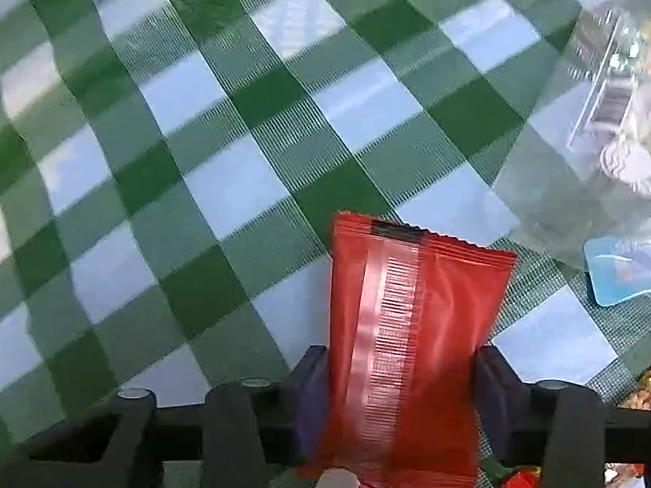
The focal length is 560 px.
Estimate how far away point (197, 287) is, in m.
0.184
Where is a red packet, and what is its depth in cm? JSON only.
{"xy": [414, 299], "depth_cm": 15.7}
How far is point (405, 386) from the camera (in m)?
0.153
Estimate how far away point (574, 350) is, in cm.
16.7
